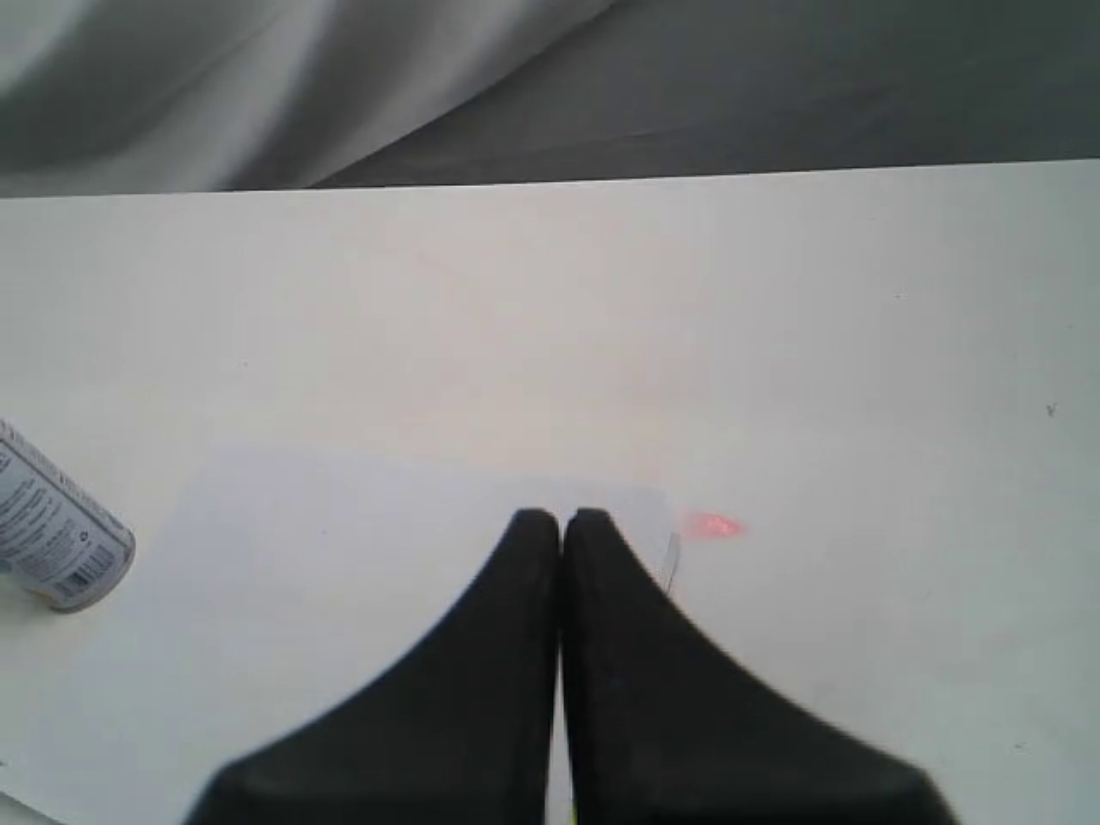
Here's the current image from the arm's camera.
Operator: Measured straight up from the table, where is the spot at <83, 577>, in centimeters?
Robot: about 2.8 cm
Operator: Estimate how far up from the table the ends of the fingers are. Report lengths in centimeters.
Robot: about 26.4 cm
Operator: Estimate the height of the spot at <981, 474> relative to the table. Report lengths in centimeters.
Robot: about 0.0 cm
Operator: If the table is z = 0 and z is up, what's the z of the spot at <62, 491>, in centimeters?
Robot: about 7.7 cm
